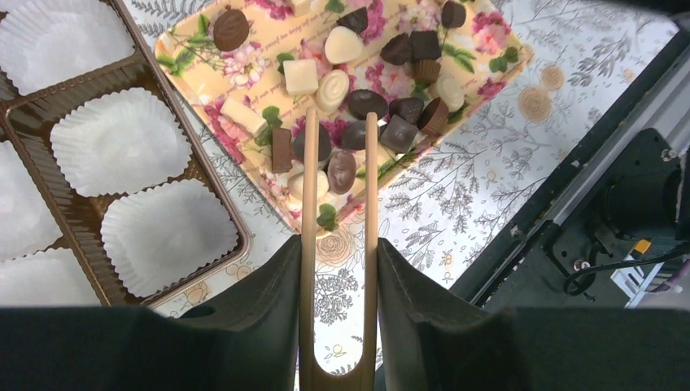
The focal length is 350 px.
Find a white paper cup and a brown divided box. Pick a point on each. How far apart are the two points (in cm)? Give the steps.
White paper cup: at (118, 140), depth ≈ 27.6 cm
Brown divided box: at (32, 112), depth ≈ 23.5 cm
Difference across the image ≈ 3.4 cm
Depth difference = 27.6 − 23.5 = 4.1 cm
Distance = √(difference across the image² + depth difference²) = √(3.4² + 4.1²) = 5.3 cm
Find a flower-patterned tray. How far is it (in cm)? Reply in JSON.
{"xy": [485, 59], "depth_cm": 35.9}
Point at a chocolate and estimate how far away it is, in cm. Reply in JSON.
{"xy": [231, 26], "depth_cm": 29.3}
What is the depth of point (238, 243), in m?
0.274
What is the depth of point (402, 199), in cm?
32.6
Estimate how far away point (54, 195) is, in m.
0.226
